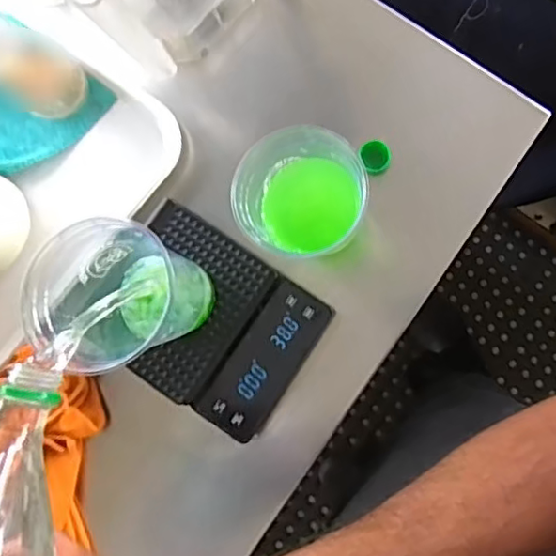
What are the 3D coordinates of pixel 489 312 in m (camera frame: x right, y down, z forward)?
(0.468, 0.074, 1.286)

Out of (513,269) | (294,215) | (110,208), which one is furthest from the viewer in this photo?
(513,269)

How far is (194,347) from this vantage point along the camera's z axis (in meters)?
0.542

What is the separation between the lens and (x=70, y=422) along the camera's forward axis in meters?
0.562

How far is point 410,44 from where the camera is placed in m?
0.564

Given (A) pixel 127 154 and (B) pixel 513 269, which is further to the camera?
(B) pixel 513 269

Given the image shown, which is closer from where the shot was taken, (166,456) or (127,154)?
(127,154)

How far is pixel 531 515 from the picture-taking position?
1.033ft

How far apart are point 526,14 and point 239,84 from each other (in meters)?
0.349

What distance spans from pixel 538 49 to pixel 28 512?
0.668 metres

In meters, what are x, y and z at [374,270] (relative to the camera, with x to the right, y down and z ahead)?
(0.147, -0.015, 0.895)

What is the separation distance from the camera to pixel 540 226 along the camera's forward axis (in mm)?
1227

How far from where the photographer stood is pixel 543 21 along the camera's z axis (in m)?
0.613

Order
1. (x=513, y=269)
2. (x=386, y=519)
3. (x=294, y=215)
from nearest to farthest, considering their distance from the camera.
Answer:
(x=386, y=519), (x=294, y=215), (x=513, y=269)

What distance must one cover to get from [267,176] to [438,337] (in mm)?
914

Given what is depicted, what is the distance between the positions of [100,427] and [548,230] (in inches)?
39.43

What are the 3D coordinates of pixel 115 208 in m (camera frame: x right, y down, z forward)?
(-0.145, -0.069, 0.584)

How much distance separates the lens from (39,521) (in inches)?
14.20

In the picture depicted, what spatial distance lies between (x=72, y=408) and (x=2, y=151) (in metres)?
0.245

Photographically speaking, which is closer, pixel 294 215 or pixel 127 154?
pixel 294 215

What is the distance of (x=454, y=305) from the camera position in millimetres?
1297

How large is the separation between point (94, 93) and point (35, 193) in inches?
4.19

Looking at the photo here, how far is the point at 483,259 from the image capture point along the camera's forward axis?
4.247ft
